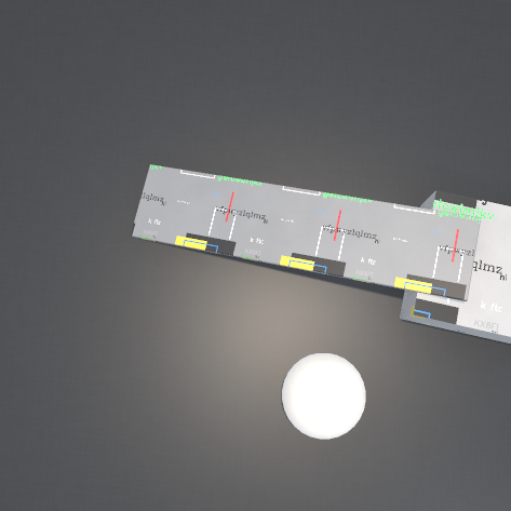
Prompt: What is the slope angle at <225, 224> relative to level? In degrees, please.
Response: 11 deg

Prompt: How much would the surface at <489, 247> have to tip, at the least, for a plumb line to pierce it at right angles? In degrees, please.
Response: 0 deg

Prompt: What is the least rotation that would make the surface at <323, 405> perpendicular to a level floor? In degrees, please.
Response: 80 deg

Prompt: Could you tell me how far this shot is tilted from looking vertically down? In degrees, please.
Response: 10 deg

